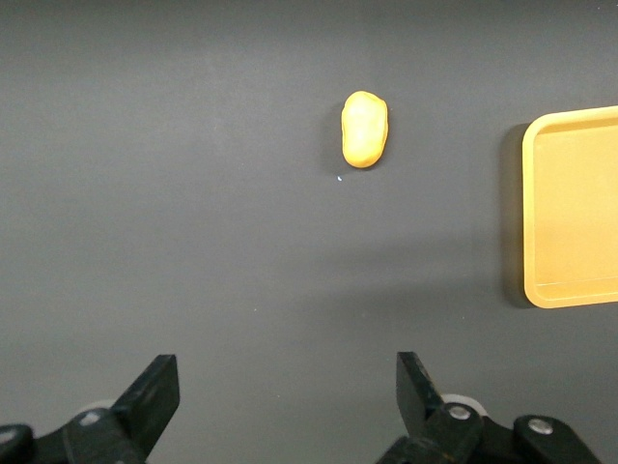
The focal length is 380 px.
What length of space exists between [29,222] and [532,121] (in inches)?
27.81

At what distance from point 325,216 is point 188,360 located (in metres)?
0.297

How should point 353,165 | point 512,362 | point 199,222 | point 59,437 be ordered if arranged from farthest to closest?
point 512,362 > point 199,222 > point 353,165 > point 59,437

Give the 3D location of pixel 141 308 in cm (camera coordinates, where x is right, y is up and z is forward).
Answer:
(-24.9, -10.6, 54.5)

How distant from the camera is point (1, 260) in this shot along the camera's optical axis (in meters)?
0.533

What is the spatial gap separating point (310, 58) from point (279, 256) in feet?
0.877

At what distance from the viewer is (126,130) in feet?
1.641

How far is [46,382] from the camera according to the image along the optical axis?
566mm

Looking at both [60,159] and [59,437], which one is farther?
[60,159]

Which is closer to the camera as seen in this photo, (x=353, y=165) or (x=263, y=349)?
(x=353, y=165)

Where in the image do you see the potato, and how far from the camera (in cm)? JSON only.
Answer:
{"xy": [366, 129], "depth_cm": 45.8}

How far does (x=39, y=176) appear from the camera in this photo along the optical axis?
512 millimetres

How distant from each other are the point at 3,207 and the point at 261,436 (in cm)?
50.2

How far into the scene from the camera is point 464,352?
55.4cm

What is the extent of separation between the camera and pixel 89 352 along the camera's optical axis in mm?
557

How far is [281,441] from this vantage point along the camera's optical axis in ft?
1.906

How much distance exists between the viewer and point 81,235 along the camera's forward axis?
52.6 cm

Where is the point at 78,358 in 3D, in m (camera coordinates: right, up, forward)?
(-0.352, -0.184, 0.559)
